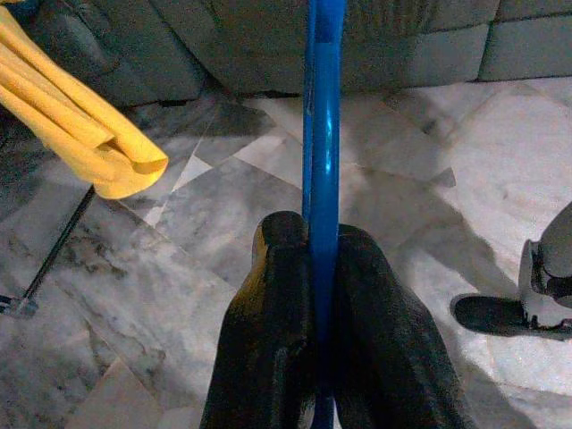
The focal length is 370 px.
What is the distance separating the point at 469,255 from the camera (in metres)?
0.70

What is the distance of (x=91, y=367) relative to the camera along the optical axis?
846 mm

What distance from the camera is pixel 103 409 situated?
79.0 centimetres

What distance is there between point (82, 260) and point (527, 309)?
104.1 centimetres

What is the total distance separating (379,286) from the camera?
0.212ft

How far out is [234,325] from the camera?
63 millimetres

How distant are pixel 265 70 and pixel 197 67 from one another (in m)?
0.23

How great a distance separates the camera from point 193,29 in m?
0.85

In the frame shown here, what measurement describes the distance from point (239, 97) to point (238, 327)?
110.1 cm

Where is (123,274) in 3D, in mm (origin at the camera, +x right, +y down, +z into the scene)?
(-428, 158, 936)

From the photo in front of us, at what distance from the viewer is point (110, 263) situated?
969mm

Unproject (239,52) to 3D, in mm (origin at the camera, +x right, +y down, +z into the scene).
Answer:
(-119, -389, 867)

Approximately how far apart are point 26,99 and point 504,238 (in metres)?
0.87

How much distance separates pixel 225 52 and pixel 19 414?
0.99 meters

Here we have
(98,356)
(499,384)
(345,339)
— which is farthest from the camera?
(98,356)

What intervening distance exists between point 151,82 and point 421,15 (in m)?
0.75

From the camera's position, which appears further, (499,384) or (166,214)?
(166,214)

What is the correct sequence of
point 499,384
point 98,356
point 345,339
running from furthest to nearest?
point 98,356, point 499,384, point 345,339

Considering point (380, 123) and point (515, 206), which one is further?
point (380, 123)

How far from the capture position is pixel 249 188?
92.8 cm

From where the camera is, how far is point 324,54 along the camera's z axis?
0.07 meters

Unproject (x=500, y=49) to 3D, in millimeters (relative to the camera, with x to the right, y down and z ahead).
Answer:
(442, -342, 748)
